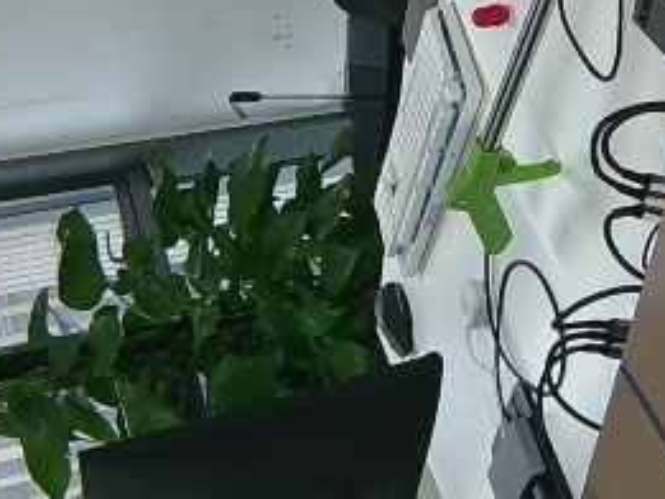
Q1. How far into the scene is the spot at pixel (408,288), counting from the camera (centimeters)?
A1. 164.1

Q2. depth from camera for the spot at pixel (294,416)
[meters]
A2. 1.065

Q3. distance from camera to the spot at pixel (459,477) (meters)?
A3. 1.561

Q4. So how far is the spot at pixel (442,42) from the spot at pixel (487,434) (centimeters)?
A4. 46.9

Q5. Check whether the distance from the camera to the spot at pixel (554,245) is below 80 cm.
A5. no

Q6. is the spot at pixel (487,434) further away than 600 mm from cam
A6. yes

